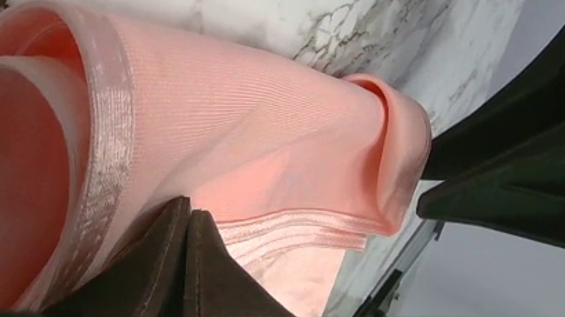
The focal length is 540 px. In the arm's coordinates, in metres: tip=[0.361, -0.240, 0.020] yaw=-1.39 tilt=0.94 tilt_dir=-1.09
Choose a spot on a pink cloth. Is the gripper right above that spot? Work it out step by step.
Pink cloth: pixel (86, 119)
Going straight down, the gripper lands at: (169, 212)
Offset right in the picture ≈ -0.038 m
Offset up in the picture ≈ 0.058 m
Picture right, in the arm's axes = (cos(yaw), sin(yaw)) = (cos(-1.39), sin(-1.39)) = (0.180, -0.984)
Picture up, in the arm's axes = (-sin(yaw), cos(yaw)) = (0.984, 0.180)
Move = offset right · picture right + offset up · picture up = -0.038 · (0.180, -0.984) + 0.058 · (0.984, 0.180) = (0.050, 0.048) m
Target = tip + move = (0.361, -0.240) + (0.050, 0.048) = (0.411, -0.192) m
Length of the move = √(0.050² + 0.048²) = 0.069 m
Lined up (within 0.02 m)? 0.069 ≥ 0.02, so no
